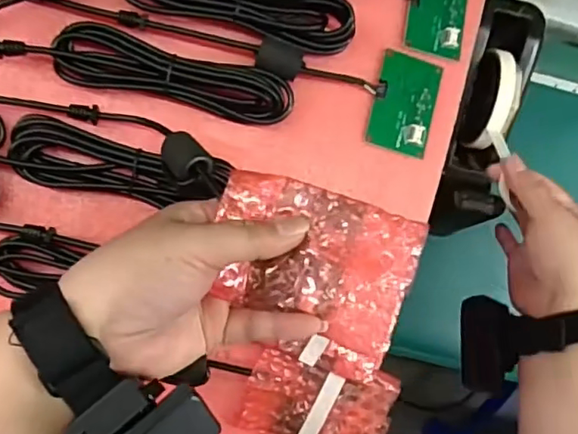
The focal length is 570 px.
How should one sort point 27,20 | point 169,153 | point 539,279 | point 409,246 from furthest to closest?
point 539,279, point 27,20, point 169,153, point 409,246

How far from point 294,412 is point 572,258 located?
21.8cm

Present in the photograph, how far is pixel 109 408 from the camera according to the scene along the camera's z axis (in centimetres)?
22.3

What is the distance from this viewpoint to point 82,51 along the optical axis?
0.362 meters

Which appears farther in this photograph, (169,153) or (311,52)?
(311,52)

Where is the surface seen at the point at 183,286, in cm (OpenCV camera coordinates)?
(-4.7, 3.1, 24.9)

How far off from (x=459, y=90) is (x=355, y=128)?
87 mm

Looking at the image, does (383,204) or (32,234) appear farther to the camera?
(383,204)

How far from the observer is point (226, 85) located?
366 millimetres

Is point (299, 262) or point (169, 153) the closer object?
point (299, 262)

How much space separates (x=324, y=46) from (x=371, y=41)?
1.43 inches

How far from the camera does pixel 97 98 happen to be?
1.225ft

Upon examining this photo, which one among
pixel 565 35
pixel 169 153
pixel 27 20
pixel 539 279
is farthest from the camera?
pixel 565 35

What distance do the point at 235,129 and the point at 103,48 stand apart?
0.098 meters

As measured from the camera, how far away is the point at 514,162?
43.5 centimetres

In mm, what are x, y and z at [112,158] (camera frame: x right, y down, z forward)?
(-111, -37, 356)

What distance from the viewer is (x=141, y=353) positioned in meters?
0.251

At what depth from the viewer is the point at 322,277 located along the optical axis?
0.283m

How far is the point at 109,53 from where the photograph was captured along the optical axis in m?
0.363

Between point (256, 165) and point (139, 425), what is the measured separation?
0.198 meters

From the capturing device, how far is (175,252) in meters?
0.249

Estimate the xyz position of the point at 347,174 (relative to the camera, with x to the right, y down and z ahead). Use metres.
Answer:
(0.040, -0.029, 0.393)

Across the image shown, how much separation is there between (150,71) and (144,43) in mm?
18
